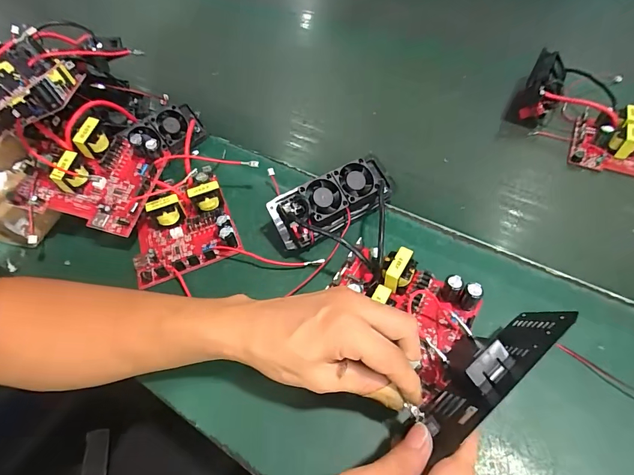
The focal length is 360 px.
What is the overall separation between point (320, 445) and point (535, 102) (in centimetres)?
50.6

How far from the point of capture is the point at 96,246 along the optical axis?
0.408 meters

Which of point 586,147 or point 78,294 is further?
point 586,147

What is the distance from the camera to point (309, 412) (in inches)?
11.38

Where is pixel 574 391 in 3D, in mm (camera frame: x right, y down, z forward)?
(201, 120, 283)

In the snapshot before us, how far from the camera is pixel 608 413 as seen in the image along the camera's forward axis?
0.900ft

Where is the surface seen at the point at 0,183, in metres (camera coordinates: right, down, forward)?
(-0.369, -0.063, 0.424)

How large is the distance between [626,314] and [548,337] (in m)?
0.138

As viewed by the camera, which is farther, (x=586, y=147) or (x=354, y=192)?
(x=586, y=147)

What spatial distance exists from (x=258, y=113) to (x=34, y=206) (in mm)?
1429

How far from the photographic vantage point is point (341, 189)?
0.371 meters

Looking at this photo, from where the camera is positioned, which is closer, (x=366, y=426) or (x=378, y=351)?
(x=378, y=351)

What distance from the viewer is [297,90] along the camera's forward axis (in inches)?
60.56

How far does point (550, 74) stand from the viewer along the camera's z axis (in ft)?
1.598

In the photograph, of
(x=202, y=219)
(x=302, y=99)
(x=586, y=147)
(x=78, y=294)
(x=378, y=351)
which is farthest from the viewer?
(x=302, y=99)

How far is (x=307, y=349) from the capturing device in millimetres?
235

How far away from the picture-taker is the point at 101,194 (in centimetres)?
38.9

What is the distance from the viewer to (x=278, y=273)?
37.3cm

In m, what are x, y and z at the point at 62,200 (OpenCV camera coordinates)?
(-0.266, -0.039, 0.380)

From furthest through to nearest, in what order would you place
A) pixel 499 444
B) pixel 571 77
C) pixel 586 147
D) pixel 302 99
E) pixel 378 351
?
pixel 302 99
pixel 571 77
pixel 586 147
pixel 499 444
pixel 378 351

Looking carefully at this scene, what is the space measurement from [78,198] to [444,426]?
40.1 cm

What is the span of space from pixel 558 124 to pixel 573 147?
0.214 ft
